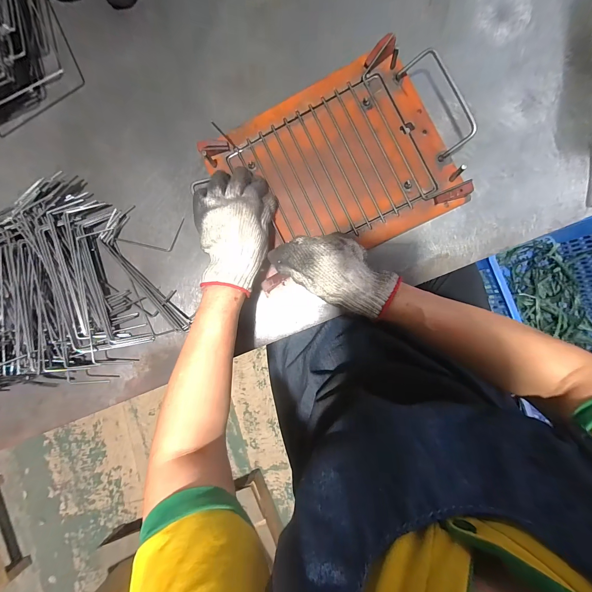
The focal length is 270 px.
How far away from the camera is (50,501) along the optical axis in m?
1.268

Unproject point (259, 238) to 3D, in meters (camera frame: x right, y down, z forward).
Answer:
(-0.045, -0.070, 0.337)

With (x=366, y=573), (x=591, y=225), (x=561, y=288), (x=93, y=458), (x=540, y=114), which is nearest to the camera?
(x=366, y=573)

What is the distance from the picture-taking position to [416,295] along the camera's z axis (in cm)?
30.8

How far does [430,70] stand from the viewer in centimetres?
38.3

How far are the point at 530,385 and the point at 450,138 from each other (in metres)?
0.331

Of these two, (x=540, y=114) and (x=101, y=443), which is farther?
(x=101, y=443)

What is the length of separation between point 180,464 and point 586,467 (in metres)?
0.315

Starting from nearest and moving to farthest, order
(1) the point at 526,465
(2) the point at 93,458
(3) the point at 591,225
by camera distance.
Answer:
(1) the point at 526,465 < (3) the point at 591,225 < (2) the point at 93,458

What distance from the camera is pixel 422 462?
21.2 cm

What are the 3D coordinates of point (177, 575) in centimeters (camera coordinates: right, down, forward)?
(-8.1, 19.1, 18.7)

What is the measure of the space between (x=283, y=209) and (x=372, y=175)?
13.4 centimetres

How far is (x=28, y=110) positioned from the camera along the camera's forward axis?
49.0 cm

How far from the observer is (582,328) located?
94.8 centimetres

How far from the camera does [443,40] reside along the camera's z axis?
38.5cm

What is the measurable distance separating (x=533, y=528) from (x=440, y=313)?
7.01 inches

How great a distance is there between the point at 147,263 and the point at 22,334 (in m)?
0.203

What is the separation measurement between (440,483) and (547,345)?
16.9 centimetres

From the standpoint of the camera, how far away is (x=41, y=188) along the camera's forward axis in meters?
0.423

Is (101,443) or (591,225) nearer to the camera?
(591,225)

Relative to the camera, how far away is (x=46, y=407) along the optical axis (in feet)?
1.505

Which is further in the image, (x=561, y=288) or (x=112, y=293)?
(x=561, y=288)

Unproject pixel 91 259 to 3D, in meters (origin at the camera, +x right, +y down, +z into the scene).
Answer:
(-0.321, -0.058, 0.430)
